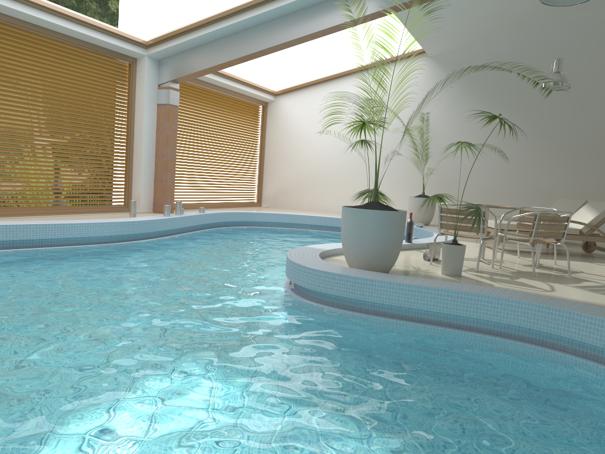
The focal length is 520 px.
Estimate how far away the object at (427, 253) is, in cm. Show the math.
Endpoints: (429, 243), (429, 260)
True size: about 21.1 cm
Apparent size = 260 - 243 = 17 px
Depth = focal length * true size / apparent size = 520 * 21.1 / 17 = 645.4 cm
